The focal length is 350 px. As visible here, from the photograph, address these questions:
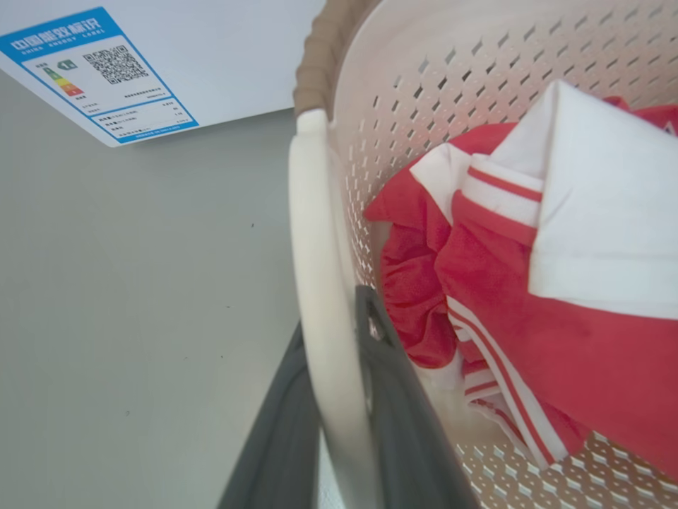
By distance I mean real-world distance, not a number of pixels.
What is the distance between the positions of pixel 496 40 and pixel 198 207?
0.24 meters

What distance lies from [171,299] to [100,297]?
61 mm

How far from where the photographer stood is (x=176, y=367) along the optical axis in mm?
273

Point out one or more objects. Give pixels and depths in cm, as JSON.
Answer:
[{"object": "blue energy label", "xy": [97, 71], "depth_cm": 20.9}]

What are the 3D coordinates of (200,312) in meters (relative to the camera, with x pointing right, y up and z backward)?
(-0.112, -0.047, -0.283)

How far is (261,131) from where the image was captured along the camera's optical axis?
0.31 metres

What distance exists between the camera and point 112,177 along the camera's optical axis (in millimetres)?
311

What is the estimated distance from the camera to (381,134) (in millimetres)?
172

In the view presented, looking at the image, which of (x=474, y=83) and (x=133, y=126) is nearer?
(x=474, y=83)

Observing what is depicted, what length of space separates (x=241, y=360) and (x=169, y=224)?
0.13 m

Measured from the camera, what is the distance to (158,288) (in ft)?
0.95

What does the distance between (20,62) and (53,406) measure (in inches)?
9.77

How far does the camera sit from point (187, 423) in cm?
26.1

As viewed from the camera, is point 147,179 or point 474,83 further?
point 147,179

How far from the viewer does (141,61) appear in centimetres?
20.9

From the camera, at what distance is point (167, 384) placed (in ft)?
0.89

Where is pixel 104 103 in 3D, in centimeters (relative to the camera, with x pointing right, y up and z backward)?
(-15.5, 10.0, -23.5)

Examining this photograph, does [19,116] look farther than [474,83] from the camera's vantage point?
Yes
